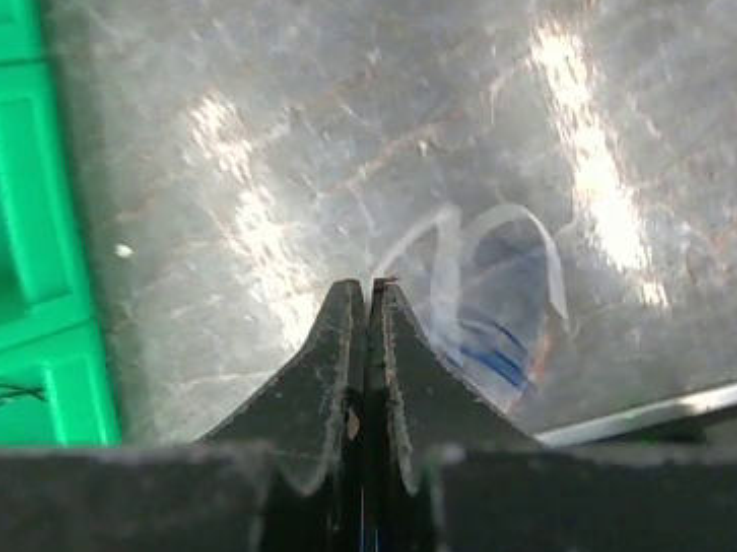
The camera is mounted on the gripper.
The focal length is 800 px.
Comparing how far the point at x=532, y=309 and the point at x=319, y=346 are from the camera, the nearer is the point at x=319, y=346.
The point at x=319, y=346 lies at a distance from the point at x=394, y=317 of about 1.7 cm.
From the point at x=453, y=295 to the point at x=102, y=132 it is 18.4 cm.
The depth at the point at x=206, y=266 is 39.1 cm.
The camera sees the point at x=453, y=295 at a depth of 37.7 cm.
From where the picture was taken, the point at x=394, y=317 is about 12.4 cm away.
The point at x=587, y=305 sits 37.0 cm from the camera.
The point at x=102, y=132 is at a depth of 37.5 cm.
